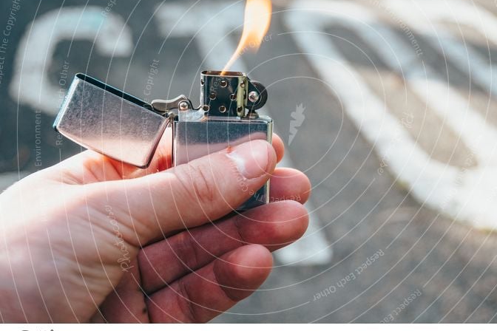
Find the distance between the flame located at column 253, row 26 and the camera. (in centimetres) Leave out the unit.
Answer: 38.1
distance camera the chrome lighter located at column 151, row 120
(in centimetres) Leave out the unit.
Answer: 33.9
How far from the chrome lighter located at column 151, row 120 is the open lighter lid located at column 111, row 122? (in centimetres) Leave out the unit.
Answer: 1.4
